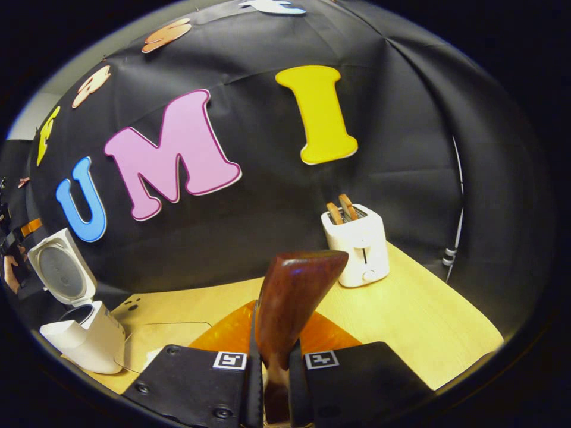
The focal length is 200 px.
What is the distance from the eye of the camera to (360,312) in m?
0.313

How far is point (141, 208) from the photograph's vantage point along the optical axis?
432mm

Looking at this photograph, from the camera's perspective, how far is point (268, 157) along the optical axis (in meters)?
0.435

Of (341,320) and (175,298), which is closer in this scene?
(341,320)

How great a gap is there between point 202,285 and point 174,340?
0.925 ft

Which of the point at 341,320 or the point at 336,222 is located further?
the point at 336,222

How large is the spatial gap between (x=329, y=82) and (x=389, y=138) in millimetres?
219

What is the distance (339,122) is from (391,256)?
428 millimetres

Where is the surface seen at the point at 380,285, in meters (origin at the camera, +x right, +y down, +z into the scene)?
(0.225, 0.184, 0.374)

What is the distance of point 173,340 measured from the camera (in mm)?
320

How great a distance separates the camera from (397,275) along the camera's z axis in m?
0.383

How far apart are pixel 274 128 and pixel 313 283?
428 millimetres

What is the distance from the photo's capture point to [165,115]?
35.0 centimetres

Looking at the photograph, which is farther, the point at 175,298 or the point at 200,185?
the point at 175,298

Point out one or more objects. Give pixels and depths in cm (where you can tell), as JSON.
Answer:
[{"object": "glossy reddish-brown wooden spoon", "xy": [296, 297], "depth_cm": 6.5}, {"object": "white rice cooker", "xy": [85, 336]}, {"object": "white toaster", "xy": [357, 245], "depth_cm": 35.8}, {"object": "wooden table", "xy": [421, 321]}]

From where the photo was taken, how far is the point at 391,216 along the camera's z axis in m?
0.503

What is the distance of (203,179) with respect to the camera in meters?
0.432

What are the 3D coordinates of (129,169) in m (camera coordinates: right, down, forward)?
(-0.422, -0.145, 0.382)
